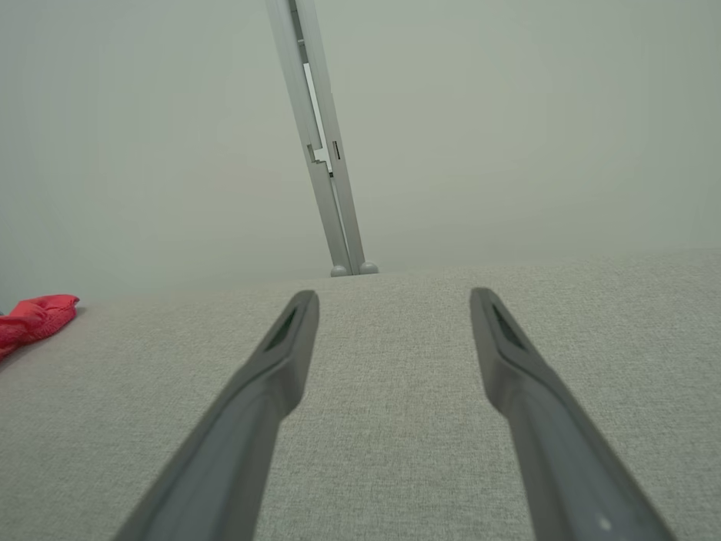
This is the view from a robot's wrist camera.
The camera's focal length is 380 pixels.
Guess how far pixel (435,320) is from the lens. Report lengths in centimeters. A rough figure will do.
Somewhere near 35 centimeters.

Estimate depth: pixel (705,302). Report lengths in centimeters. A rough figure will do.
Estimated at 31 centimeters.

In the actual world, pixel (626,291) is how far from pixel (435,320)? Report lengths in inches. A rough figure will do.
Around 7 inches.

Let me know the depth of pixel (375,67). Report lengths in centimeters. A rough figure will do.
It's about 66 centimeters away.

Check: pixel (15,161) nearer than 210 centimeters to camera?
yes

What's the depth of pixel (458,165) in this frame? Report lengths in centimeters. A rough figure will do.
Pixel (458,165) sits about 71 centimeters away.

